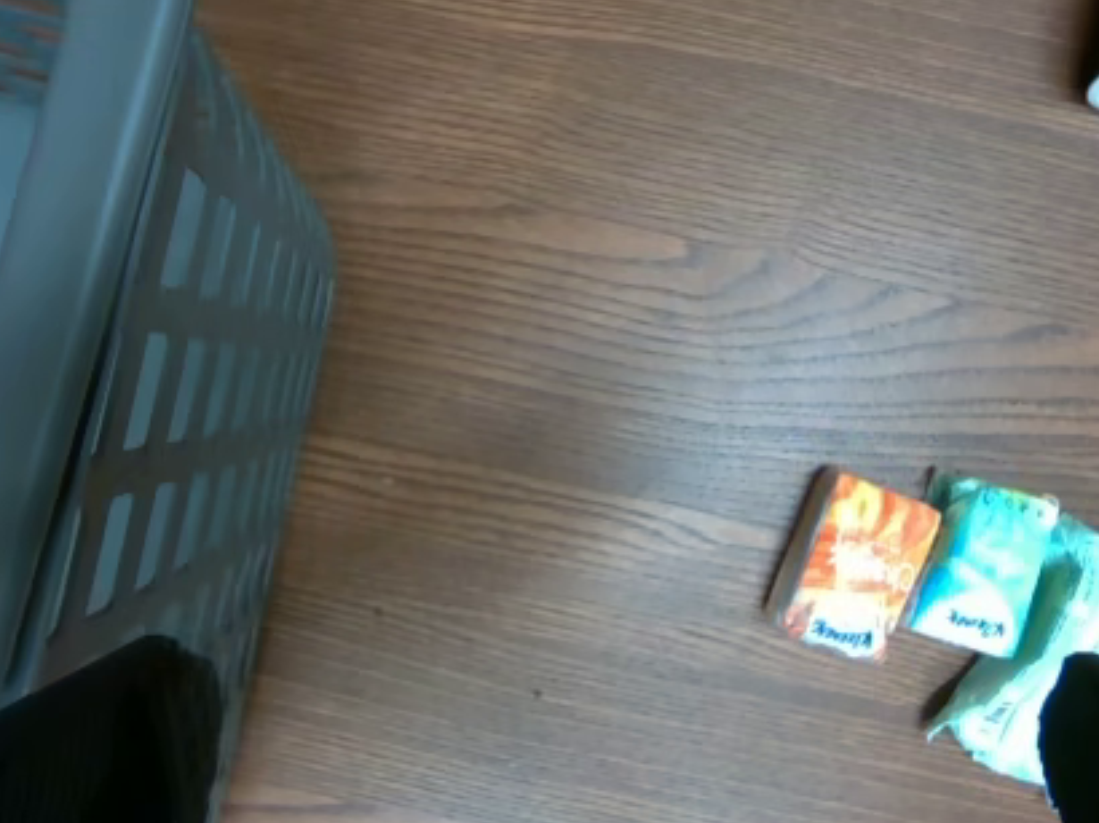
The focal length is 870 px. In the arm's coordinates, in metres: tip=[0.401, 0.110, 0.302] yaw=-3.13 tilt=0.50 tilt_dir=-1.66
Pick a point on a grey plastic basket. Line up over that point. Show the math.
Grey plastic basket: at (46, 242)
Spot straight below the gripper: (577, 484)
Error right in the picture ≈ -0.075 m
Error up in the picture ≈ 0.052 m
Picture right, in the arm's axes = (cos(yaw), sin(yaw)) = (cos(-3.13), sin(-3.13)) = (-1.000, -0.012)
Picture up, in the arm's axes = (-sin(yaw), cos(yaw)) = (0.012, -1.000)
Move = error right * picture right + error up * picture up = -0.075 * (-1.000, -0.012) + 0.052 * (0.012, -1.000) = (0.076, -0.051) m
Target = tip + move = (0.401, 0.110) + (0.076, -0.051) = (0.477, 0.059) m
Length of the move = sqrt(0.076^2 + (-0.051)^2) = 0.092 m
Already lined up (within 0.02 m)? 0.092 >= 0.02, so no
